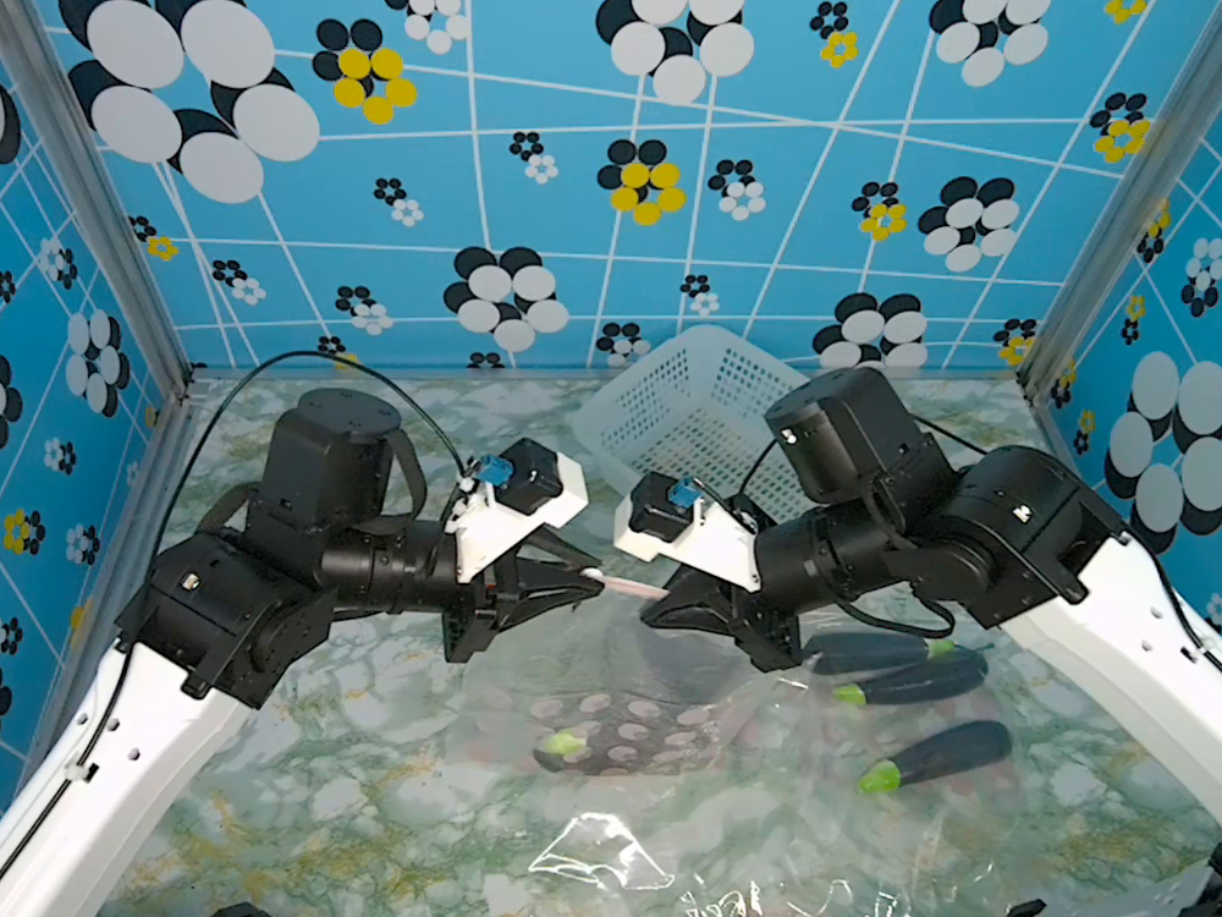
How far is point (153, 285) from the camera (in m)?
1.151
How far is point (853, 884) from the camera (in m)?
0.822
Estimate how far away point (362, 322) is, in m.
1.214
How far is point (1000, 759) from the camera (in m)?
0.871
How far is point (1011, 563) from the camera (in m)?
0.424
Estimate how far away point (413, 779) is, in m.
0.889
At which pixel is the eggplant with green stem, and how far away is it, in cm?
(973, 742), 88.9 cm
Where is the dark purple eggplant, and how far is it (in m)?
(935, 682), 0.914 m
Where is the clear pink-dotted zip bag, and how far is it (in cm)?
(969, 814), 86.1 cm
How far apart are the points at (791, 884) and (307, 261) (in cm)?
88.7
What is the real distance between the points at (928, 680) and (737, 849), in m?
0.260
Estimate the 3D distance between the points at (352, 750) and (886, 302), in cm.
85.8
